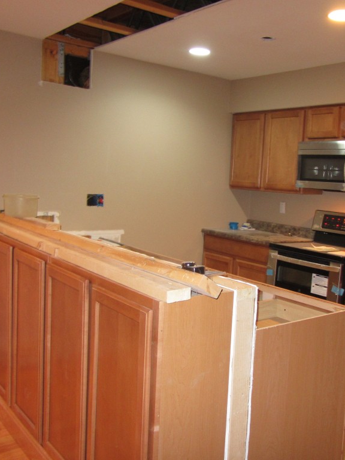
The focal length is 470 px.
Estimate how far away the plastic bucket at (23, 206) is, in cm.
306.6
